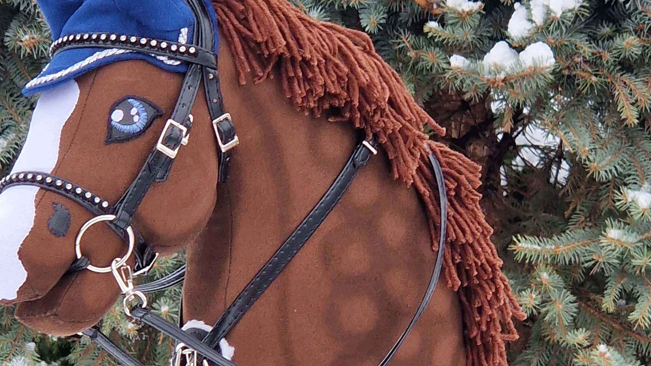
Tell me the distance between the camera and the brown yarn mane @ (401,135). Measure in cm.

88.8 cm

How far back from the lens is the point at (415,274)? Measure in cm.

91.8 cm

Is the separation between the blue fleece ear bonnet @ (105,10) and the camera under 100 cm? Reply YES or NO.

YES

